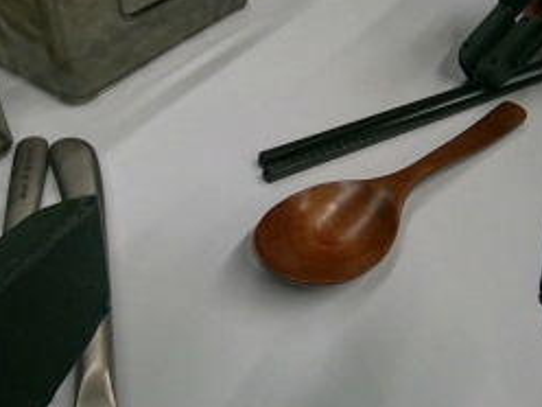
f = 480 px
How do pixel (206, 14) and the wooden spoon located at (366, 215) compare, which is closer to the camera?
the wooden spoon located at (366, 215)
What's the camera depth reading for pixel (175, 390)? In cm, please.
14.6 cm
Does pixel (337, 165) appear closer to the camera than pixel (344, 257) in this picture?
no
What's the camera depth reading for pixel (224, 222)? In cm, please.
19.0 cm
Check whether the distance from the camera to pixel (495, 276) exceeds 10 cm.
yes
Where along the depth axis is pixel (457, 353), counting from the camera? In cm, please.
16.3 cm
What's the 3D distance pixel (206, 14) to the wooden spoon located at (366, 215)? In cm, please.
16.6 cm
